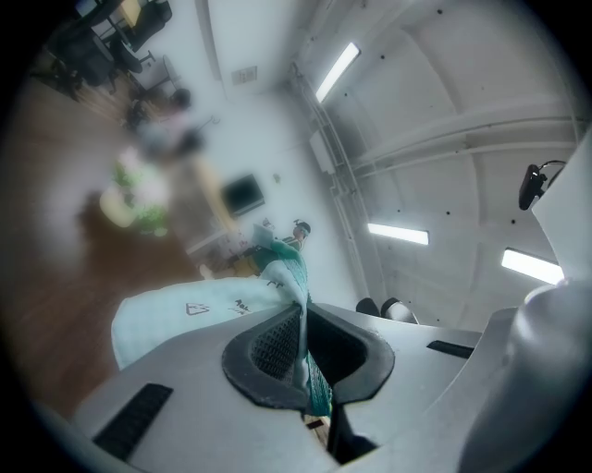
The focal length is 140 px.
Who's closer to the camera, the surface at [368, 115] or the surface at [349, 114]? The surface at [368, 115]
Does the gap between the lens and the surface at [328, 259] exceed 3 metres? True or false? True
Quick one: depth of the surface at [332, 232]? Approximately 3.81 metres
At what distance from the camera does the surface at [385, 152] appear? Approximately 2.06 metres
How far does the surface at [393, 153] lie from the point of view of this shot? Approximately 1.85 metres
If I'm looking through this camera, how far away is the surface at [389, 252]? Approximately 3.55 metres
